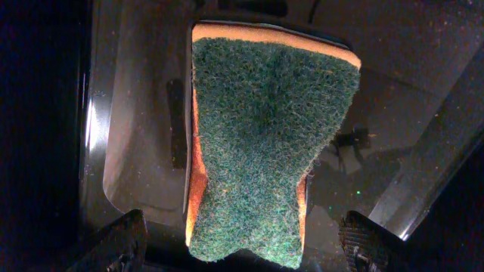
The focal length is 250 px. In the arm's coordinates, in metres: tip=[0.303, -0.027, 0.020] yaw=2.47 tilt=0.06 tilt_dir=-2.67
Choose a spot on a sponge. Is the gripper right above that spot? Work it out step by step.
Sponge: at (276, 79)
Spot straight below the gripper: (241, 207)
Offset right in the image ≈ 0.013 m
Offset up in the image ≈ 0.053 m
Image right, in the arm's axes = (cos(yaw), sin(yaw)) = (cos(2.47), sin(2.47)) = (-0.783, 0.622)
Image up, in the arm's axes = (-sin(yaw), cos(yaw)) = (-0.622, -0.783)
Move = offset right * image right + offset up * image up = 0.013 * (-0.783, 0.622) + 0.053 * (-0.622, -0.783) = (-0.043, -0.033) m
Goal = tip + move = (0.303, -0.027) + (-0.043, -0.033) = (0.260, -0.060) m
Length of the move = sqrt((-0.043)^2 + (-0.033)^2) = 0.054 m
Lined up (within 0.02 m)? 0.054 >= 0.02, so no
